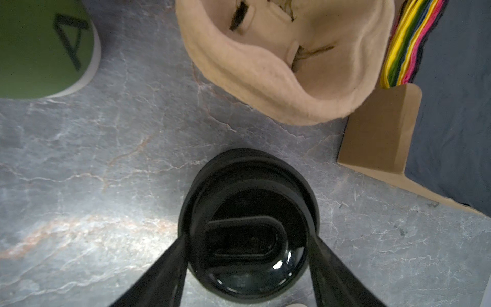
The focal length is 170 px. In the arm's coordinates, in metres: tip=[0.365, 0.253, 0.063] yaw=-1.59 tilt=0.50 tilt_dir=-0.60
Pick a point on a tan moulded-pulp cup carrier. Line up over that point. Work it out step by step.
Tan moulded-pulp cup carrier: at (265, 66)
Where the gripper would land: (246, 246)
Error right in the picture ≈ 0.002 m
Error up in the picture ≈ 0.083 m
Picture right, in the arm's axes = (cos(yaw), sin(yaw)) = (cos(-1.59), sin(-1.59)) = (-0.019, -1.000)
Picture up, in the arm's axes = (-sin(yaw), cos(yaw)) = (1.000, -0.019)
Move = error right × picture right + error up × picture up = 0.002 × (-0.019, -1.000) + 0.083 × (1.000, -0.019) = (0.083, -0.004) m
Target = tip + move = (0.365, 0.253) + (0.083, -0.004) = (0.448, 0.249) m
Distance to move = √(0.083² + (-0.004)²) = 0.083 m
Lined up before moving (within 0.02 m)? 0.083 ≥ 0.02, so no
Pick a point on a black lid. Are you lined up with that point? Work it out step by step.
Black lid: at (248, 186)
Where the gripper would land: (246, 246)
Error right in the picture ≈ 0.000 m
Error up in the picture ≈ 0.032 m
Picture right, in the arm's axes = (cos(yaw), sin(yaw)) = (cos(-1.59), sin(-1.59)) = (-0.019, -1.000)
Picture up, in the arm's axes = (-sin(yaw), cos(yaw)) = (1.000, -0.019)
Move = error right × picture right + error up × picture up = 0.000 × (-0.019, -1.000) + 0.032 × (1.000, -0.019) = (0.032, -0.001) m
Target = tip + move = (0.365, 0.253) + (0.032, -0.001) = (0.397, 0.252) m
Distance to move = √(0.032² + (-0.001)²) = 0.032 m
Lined up (within 0.02 m)? 0.032 ≥ 0.02, so no
